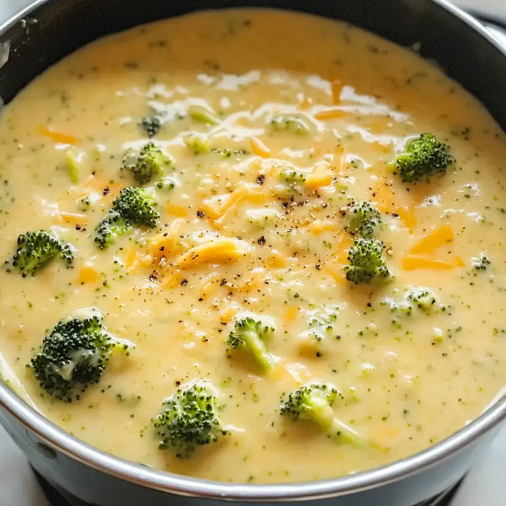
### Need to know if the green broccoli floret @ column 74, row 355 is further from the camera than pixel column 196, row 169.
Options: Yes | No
No

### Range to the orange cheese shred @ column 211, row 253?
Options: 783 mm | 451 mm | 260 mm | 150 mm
451 mm

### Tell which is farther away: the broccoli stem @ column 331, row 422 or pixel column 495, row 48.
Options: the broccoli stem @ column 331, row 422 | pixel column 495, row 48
pixel column 495, row 48

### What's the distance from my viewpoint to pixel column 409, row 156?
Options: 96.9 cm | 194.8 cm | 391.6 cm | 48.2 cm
48.2 cm

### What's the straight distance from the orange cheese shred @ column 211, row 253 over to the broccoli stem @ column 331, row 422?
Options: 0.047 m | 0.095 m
0.095 m

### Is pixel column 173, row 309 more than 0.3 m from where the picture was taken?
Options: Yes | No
Yes

